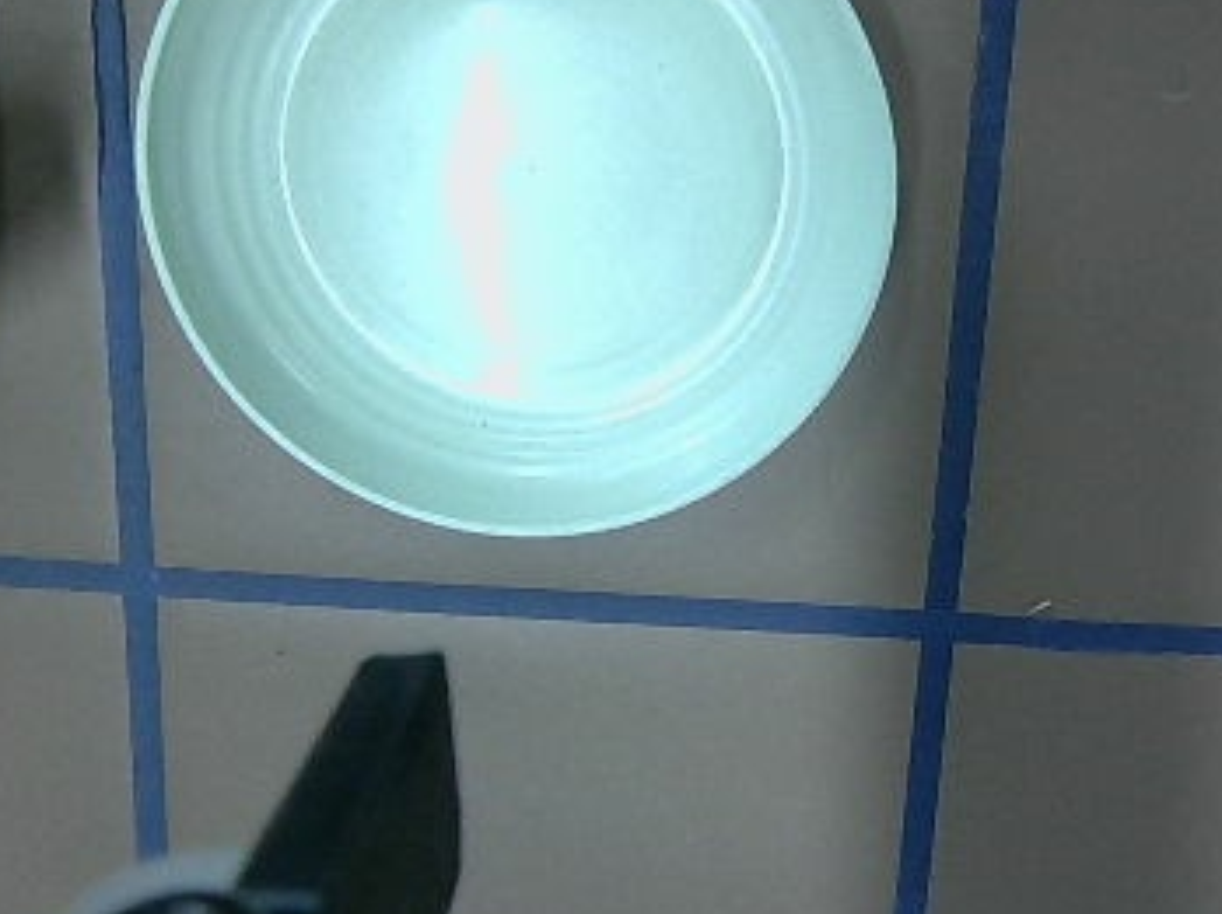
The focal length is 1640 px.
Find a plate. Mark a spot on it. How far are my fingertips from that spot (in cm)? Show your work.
Where the fingertips would meet: pixel (943, 680), depth ≈ 15.9 cm
Plate: pixel (523, 183), depth ≈ 44.4 cm
Forward = object depth - fingertip depth = 44.4 - 15.9 = 28.5 cm
Right of the fingertips ≈ -9.3 cm
Down from the fingertips ≈ -6.5 cm
Distance = √(forward² + right² + down²) = √(28.5² + (-9.3)² + (-6.5)²) = 30.7 cm
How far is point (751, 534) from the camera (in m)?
0.481
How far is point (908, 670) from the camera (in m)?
0.493
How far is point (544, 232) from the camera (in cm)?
44.8
